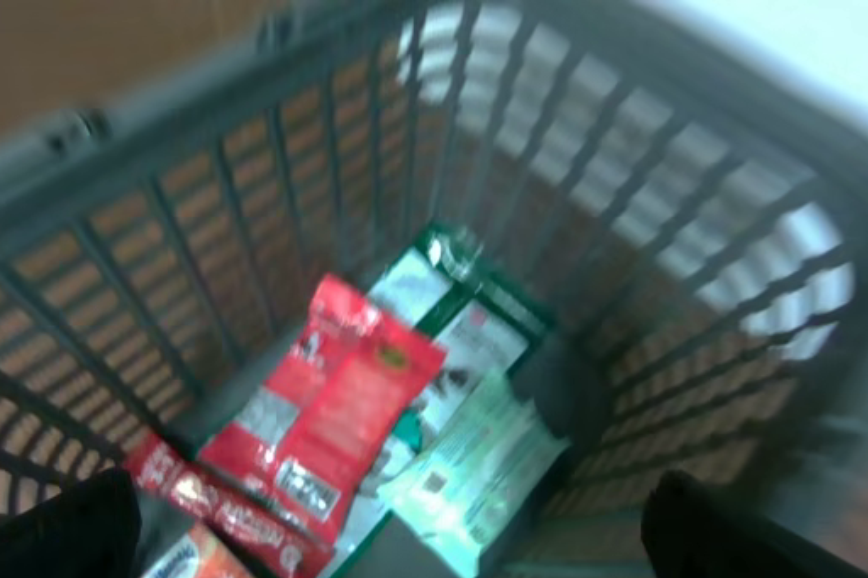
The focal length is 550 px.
Query: How much length does the pale green packet at (458, 492) have?
Result: 12.4 centimetres
Query: Check whether the width of the pale green packet at (458, 492) is under 18 centimetres. Answer yes or no.
Result: yes
